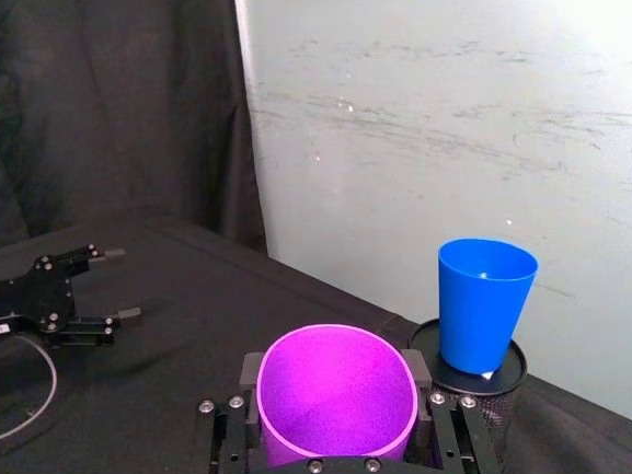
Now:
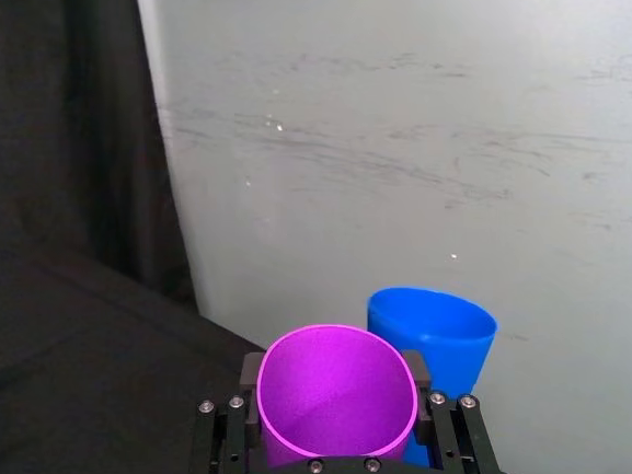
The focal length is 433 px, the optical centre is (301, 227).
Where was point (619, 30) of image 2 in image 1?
out of view
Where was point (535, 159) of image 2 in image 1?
[587, 135]
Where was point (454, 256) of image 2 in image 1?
[508, 222]
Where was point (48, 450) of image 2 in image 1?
[196, 355]
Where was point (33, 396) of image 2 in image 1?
[174, 320]
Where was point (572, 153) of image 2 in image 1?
[622, 129]
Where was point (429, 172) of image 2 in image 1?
[489, 147]
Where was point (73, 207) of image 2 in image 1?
[170, 179]
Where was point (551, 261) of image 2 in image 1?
[599, 225]
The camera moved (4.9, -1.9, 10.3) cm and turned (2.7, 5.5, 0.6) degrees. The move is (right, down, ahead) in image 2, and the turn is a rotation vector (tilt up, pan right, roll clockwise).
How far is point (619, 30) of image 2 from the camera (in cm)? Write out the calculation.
Match in image 1: out of view, so can't triangulate
Depth ~ 41.0 cm
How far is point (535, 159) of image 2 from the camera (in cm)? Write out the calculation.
Match in image 1: (587, 135)
Lens distortion: small
Without the rotation = (587, 135) rotated by (-2.7, -5.5, -0.6) degrees = (528, 158)
Disparity in x = 528 - 535 = -7 px, too small to triangulate
Depth ~ 49.0 cm
